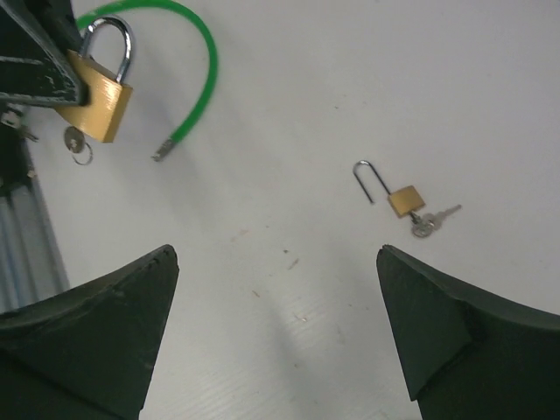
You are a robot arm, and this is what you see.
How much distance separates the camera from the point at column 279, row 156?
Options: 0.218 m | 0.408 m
0.408 m
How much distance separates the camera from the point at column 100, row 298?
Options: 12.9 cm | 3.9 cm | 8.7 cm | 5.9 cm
8.7 cm
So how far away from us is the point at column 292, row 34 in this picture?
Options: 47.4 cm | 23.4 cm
47.4 cm
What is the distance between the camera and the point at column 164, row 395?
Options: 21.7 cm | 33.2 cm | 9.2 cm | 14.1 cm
33.2 cm
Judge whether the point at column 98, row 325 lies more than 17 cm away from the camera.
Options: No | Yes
No
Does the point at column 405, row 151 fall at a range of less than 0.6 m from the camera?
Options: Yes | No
Yes
